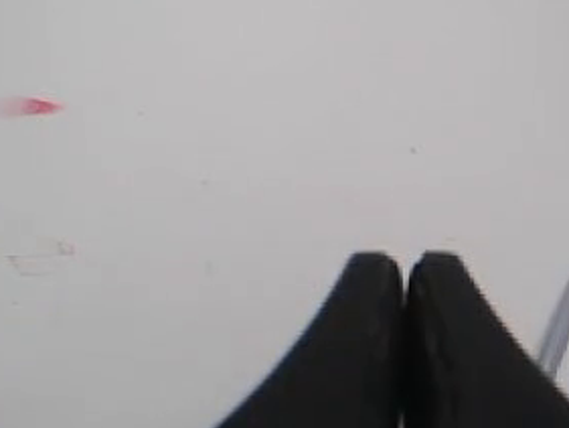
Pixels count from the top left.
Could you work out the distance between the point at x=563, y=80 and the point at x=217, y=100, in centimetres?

17.3 centimetres

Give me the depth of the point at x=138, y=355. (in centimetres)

35.3 centimetres

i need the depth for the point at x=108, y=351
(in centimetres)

35.5 centimetres

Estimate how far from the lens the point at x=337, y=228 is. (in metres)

0.402 metres

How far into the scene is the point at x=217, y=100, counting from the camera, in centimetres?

47.7 centimetres

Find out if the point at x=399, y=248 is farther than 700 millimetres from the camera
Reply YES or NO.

NO

